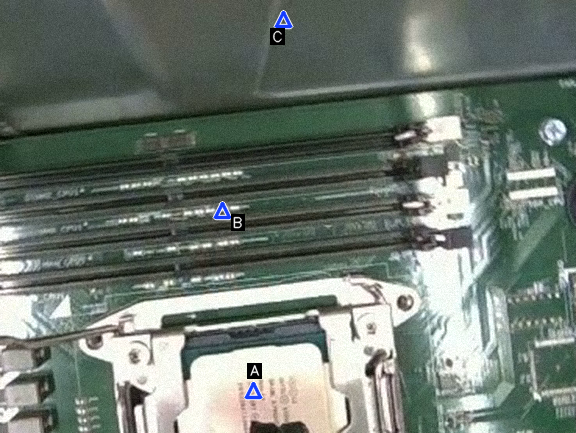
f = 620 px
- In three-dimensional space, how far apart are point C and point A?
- Approx. 111 mm
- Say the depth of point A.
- Approx. 179 mm
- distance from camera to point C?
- Approx. 106 mm
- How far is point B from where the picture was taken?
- Approx. 185 mm
